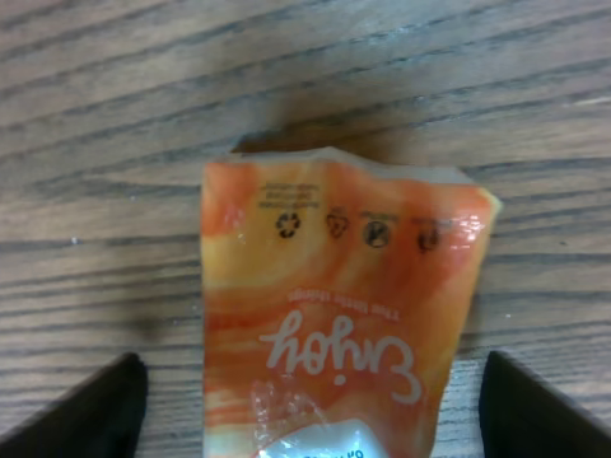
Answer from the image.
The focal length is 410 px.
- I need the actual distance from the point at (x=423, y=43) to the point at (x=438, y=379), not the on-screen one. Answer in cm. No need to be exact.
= 7
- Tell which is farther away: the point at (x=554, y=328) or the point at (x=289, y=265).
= point at (x=554, y=328)
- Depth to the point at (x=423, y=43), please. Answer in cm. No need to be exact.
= 9
